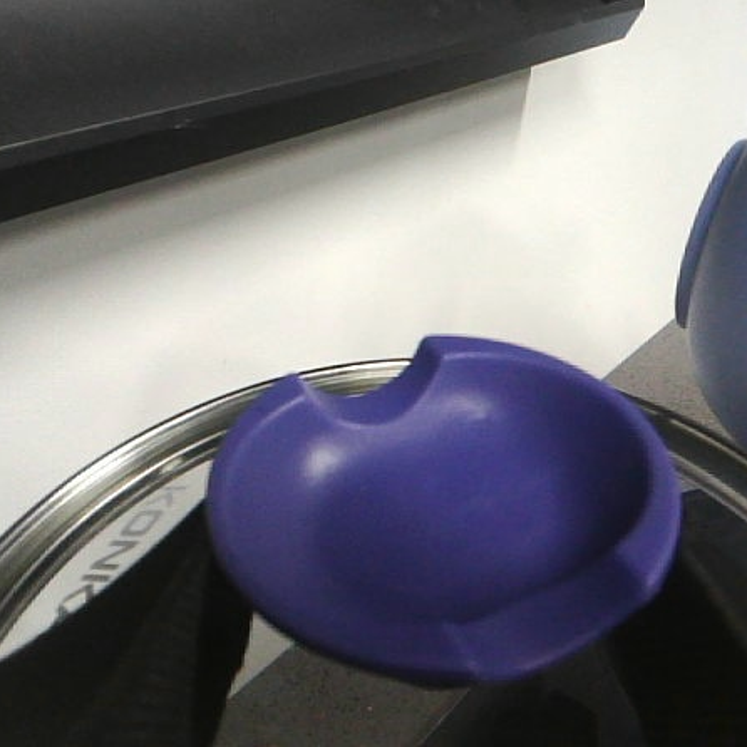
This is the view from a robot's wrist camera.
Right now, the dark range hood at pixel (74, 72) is 21 cm from the gripper tips.
